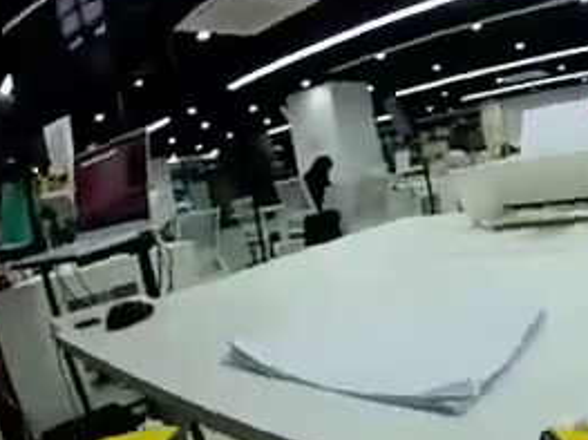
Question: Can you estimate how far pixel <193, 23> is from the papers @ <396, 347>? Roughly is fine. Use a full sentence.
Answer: From the papers @ <396, 347> to pixel <193, 23> it is 4.0m.

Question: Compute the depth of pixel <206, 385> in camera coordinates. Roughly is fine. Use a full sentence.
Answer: From the lens, pixel <206, 385> is about 0.4m away.

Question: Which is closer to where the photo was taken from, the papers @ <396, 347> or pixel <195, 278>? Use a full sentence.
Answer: Comparing the papers @ <396, 347> and pixel <195, 278>, the smaller distance from the camera belongs to the papers @ <396, 347>.

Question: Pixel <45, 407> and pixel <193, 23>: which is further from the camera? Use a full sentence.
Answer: Measured from the camera, the farther of pixel <45, 407> and pixel <193, 23> is pixel <193, 23>.

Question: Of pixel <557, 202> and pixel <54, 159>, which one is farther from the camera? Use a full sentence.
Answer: For pixel <54, 159> versus pixel <557, 202>, the deeper object is pixel <54, 159>.

